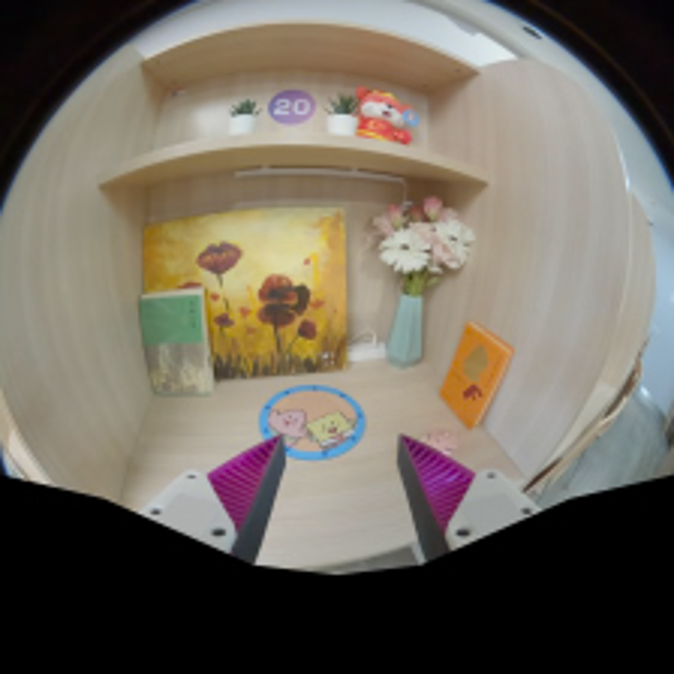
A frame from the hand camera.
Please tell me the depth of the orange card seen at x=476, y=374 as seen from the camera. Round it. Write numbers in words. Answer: forty-seven centimetres
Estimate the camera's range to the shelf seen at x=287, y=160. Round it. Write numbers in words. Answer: forty-three centimetres
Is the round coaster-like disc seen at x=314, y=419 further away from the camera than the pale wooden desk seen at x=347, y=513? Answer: yes
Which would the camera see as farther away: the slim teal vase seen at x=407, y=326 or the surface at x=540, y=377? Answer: the slim teal vase seen at x=407, y=326
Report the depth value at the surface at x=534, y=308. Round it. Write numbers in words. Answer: thirty-five centimetres
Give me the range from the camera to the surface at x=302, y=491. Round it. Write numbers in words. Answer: thirty-seven centimetres
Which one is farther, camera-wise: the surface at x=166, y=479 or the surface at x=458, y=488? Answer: the surface at x=166, y=479
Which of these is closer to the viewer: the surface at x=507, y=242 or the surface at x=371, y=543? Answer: the surface at x=371, y=543
